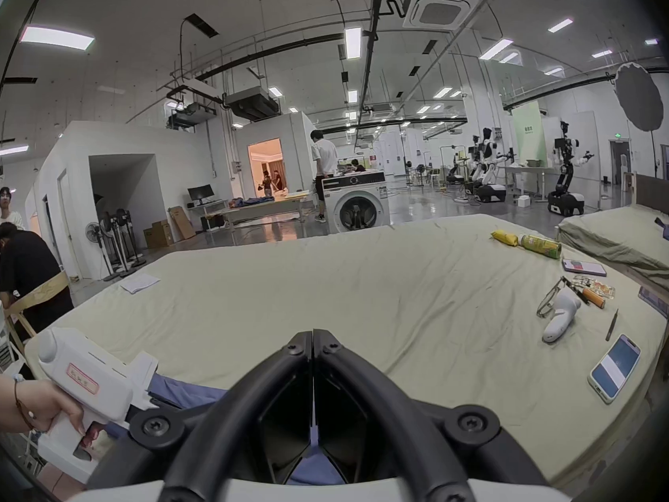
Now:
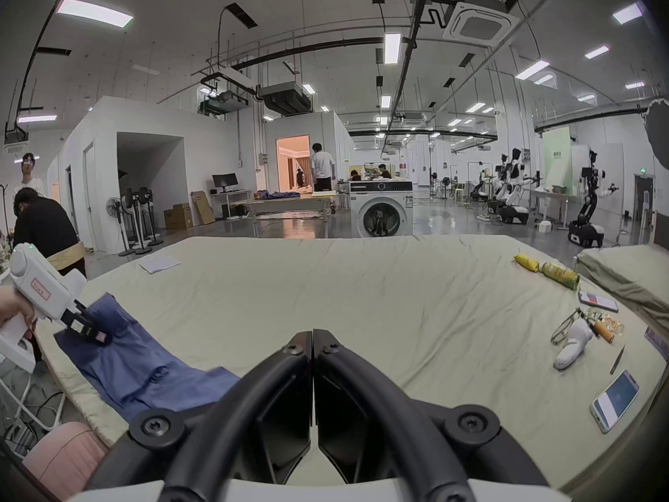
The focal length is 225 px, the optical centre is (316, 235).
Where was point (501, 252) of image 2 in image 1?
[478, 231]
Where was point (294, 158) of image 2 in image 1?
[268, 162]
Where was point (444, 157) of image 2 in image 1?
[416, 144]
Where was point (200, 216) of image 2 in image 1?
[180, 231]
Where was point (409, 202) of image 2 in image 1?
[383, 193]
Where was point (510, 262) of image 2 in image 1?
[487, 239]
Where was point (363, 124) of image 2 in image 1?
[333, 121]
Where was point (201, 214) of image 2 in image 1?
[180, 229]
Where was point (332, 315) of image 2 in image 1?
[308, 314]
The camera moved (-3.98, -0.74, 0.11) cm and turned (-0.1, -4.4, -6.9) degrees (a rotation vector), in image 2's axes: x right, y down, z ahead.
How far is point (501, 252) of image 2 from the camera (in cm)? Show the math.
Same point in image 1: (478, 231)
Lens distortion: too large to triangulate
Depth ≈ 73.1 cm
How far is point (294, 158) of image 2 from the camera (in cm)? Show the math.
Same point in image 1: (268, 162)
Lens distortion: small
With the camera's turn undone = (268, 162) rotated by (0.1, 4.4, 6.9) degrees = (295, 158)
Disparity in x = 295 − 294 = 1 px, too small to triangulate
Depth ≈ 744.8 cm
